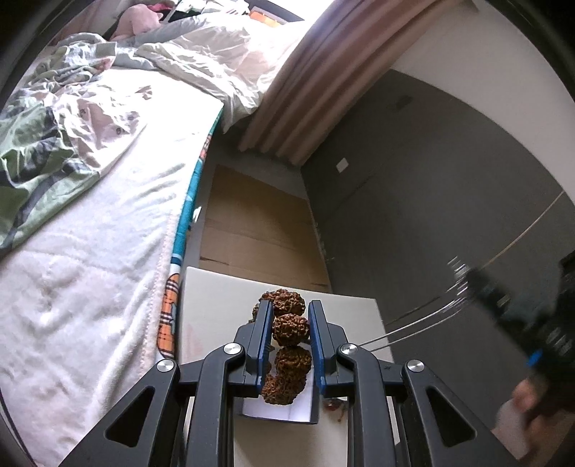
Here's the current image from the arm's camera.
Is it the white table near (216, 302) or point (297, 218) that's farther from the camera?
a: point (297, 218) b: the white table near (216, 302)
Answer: a: point (297, 218)
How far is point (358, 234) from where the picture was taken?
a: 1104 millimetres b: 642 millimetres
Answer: a: 1104 millimetres
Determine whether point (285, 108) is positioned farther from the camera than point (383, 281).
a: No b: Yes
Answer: b: Yes
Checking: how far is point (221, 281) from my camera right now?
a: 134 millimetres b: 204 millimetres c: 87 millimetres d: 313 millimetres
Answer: d: 313 millimetres
